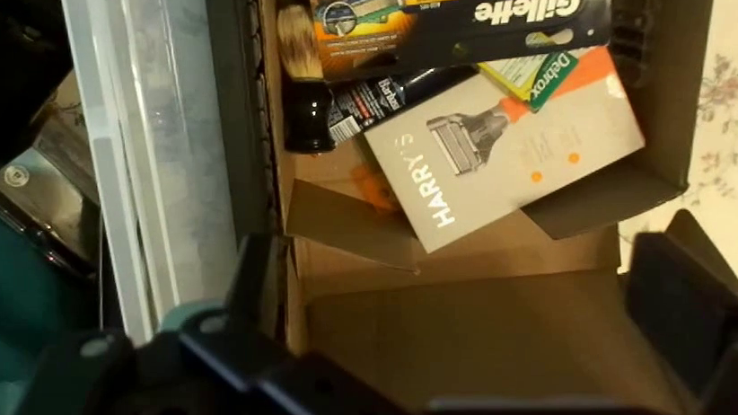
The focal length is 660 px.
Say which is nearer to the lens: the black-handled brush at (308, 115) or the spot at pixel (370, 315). the black-handled brush at (308, 115)
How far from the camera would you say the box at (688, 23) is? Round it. roughly 46 cm
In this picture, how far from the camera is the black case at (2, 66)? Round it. roughly 42 cm
